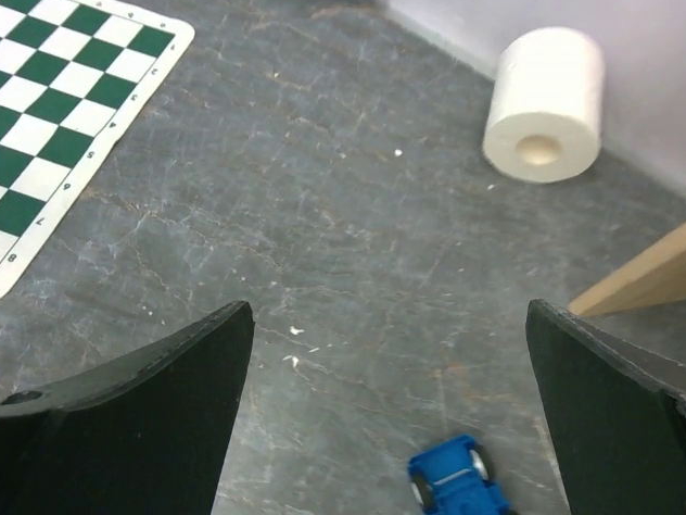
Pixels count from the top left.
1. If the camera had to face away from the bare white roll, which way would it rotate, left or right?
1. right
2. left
2
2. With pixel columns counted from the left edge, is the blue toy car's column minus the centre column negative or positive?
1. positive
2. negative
1
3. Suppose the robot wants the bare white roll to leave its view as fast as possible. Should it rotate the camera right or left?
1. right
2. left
2
